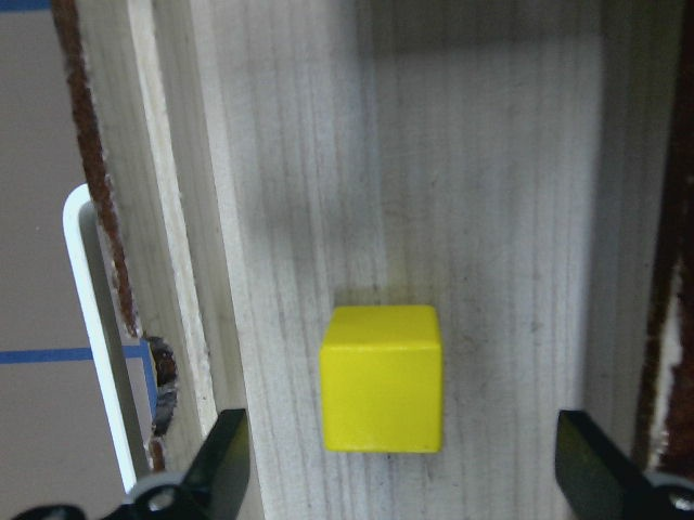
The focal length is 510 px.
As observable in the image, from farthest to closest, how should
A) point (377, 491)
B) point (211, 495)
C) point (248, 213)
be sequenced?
point (377, 491), point (248, 213), point (211, 495)

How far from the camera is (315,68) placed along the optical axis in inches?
8.82

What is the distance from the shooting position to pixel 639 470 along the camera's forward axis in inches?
4.22

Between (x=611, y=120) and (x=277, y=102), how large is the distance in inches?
5.84

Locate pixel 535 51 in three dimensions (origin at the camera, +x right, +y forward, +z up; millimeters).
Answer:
(77, 217, 89)

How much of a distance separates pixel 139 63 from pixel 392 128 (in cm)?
10.7

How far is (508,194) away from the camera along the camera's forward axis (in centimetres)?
23.4

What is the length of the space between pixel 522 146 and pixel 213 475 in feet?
0.613

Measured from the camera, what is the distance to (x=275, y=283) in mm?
250

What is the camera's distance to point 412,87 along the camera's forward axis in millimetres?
224

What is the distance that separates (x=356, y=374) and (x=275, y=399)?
0.080 meters

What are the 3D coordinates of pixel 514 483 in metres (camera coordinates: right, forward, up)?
(0.084, 0.269, -0.120)

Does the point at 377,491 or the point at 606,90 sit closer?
the point at 606,90

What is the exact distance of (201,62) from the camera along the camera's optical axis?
0.224 metres

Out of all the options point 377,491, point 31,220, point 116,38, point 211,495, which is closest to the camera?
point 211,495

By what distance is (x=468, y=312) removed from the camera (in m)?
0.247

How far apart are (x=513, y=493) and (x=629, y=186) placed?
0.168 metres

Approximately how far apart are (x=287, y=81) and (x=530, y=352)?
0.173m

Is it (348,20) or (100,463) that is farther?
(100,463)

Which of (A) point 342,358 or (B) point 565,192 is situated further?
(B) point 565,192

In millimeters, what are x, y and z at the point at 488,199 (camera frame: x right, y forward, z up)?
(61, 235, 27)

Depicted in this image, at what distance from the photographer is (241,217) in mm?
243

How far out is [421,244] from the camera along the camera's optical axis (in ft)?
0.792
